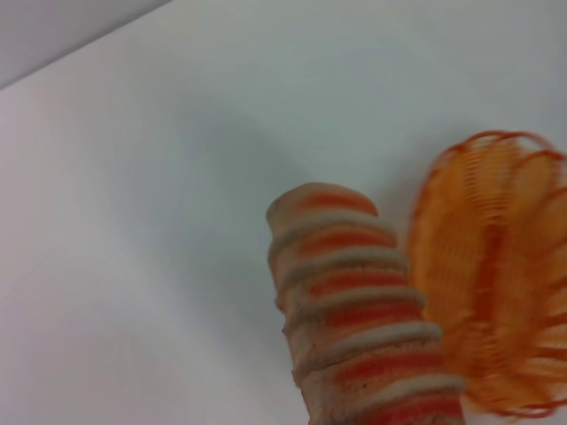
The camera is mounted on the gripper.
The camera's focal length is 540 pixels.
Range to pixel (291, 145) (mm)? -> Estimated at 382 mm.
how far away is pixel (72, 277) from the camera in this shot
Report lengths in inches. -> The depth is 12.1 in.
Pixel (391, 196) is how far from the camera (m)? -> 0.380 m from the camera.
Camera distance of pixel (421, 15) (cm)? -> 47.7 cm from the camera.
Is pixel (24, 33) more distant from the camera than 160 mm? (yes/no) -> Yes.
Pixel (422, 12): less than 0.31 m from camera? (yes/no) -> No.
